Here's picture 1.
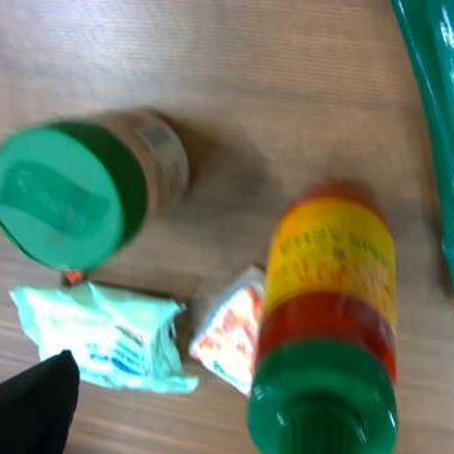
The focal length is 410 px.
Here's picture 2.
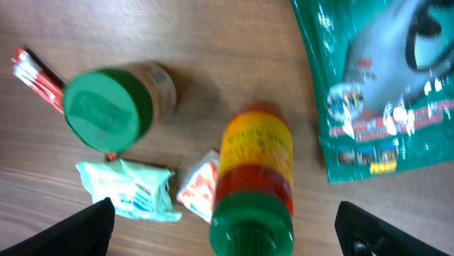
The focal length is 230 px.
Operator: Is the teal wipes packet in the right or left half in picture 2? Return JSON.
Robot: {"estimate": "left"}
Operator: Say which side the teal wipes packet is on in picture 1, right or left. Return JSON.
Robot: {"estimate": "left"}
